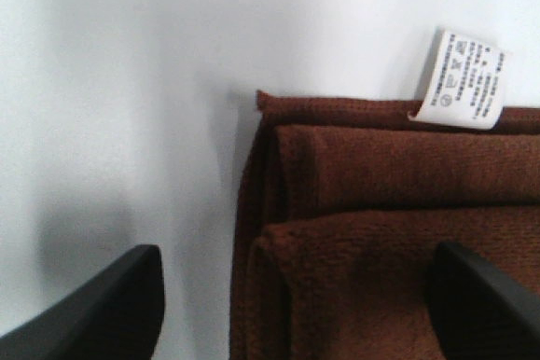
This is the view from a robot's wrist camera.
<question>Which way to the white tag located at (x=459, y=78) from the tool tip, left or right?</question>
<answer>Right.</answer>
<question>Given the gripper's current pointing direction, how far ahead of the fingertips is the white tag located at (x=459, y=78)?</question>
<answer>Around 4.5 centimeters.</answer>
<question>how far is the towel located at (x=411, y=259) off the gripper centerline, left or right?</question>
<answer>Right 3.0 centimeters.</answer>
